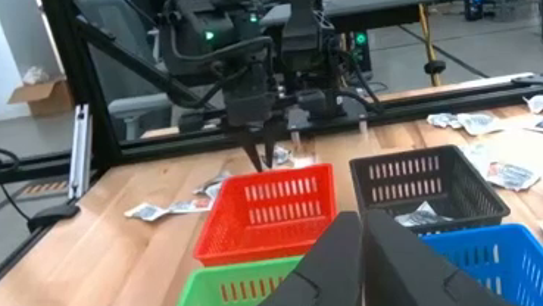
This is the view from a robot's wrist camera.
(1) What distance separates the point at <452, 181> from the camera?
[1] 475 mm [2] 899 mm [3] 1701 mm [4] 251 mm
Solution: 1
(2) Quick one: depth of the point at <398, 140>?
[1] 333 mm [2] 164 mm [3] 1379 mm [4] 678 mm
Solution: 4
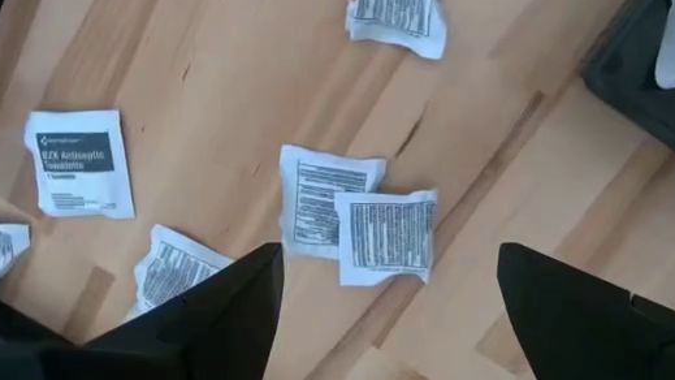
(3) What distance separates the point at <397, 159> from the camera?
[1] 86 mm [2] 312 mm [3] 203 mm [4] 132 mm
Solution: 3
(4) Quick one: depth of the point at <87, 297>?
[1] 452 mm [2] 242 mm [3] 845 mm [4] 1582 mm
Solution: 2
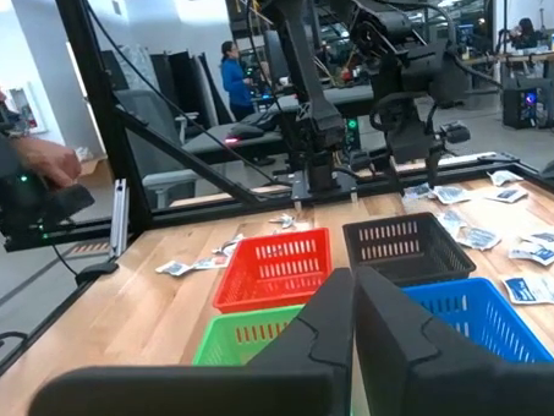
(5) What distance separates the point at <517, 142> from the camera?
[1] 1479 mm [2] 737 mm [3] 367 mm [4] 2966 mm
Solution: 4
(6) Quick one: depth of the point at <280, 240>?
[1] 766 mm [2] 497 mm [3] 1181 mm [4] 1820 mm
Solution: 2
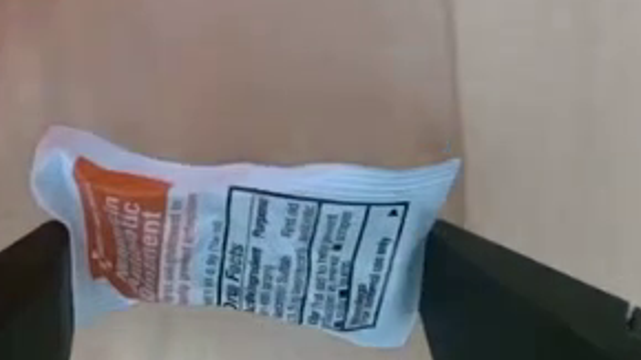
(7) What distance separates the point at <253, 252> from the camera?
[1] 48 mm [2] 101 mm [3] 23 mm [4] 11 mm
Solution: 2
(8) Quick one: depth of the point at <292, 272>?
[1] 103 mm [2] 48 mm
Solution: 1
